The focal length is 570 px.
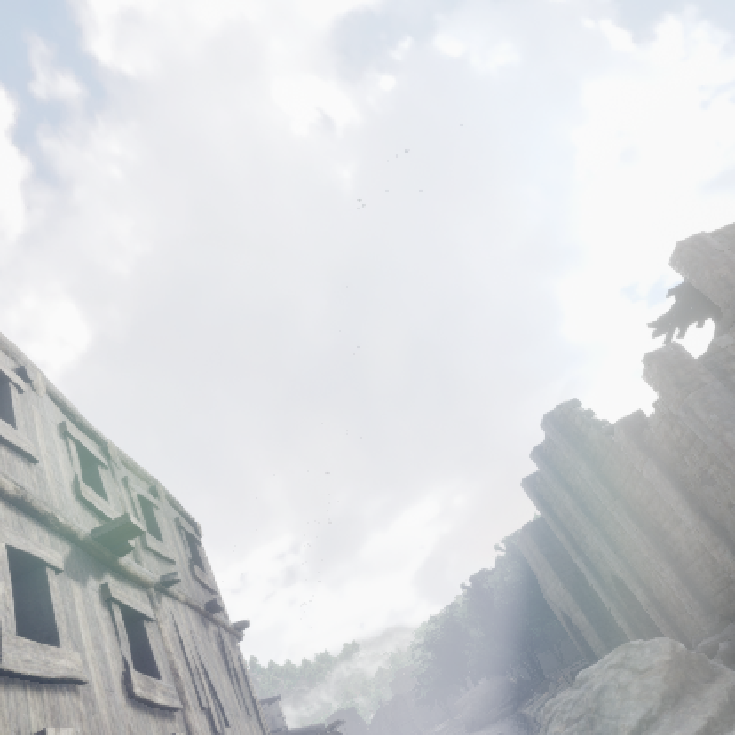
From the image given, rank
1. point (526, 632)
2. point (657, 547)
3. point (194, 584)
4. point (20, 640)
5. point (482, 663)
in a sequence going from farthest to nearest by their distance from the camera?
point (482, 663), point (526, 632), point (657, 547), point (194, 584), point (20, 640)

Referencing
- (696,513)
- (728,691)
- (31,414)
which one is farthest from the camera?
(696,513)

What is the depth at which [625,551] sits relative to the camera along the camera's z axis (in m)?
31.1

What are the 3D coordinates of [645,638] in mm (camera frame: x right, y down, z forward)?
(15842, 15752, 33714)

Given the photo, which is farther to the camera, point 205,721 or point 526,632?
point 526,632

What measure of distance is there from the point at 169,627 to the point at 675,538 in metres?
24.9

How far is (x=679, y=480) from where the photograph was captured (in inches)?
956

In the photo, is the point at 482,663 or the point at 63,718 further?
the point at 482,663

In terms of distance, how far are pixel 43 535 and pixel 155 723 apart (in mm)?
2624

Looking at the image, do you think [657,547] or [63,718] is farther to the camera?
[657,547]

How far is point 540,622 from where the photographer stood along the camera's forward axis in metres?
51.2

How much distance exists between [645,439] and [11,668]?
83.9ft

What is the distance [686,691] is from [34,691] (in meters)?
18.6

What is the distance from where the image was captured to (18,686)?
4.29 m

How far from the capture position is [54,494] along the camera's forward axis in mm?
6791

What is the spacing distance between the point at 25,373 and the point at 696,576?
2827 centimetres

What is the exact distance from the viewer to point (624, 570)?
31.6 meters

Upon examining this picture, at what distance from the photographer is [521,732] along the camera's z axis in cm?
4443

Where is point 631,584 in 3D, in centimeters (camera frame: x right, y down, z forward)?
(1403, 1184, 3151)

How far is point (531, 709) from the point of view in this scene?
166 feet

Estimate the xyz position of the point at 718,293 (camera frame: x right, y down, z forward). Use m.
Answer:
(14.00, -2.89, 24.25)

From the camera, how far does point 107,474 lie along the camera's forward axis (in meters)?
9.27

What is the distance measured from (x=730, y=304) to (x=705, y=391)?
5.14 m
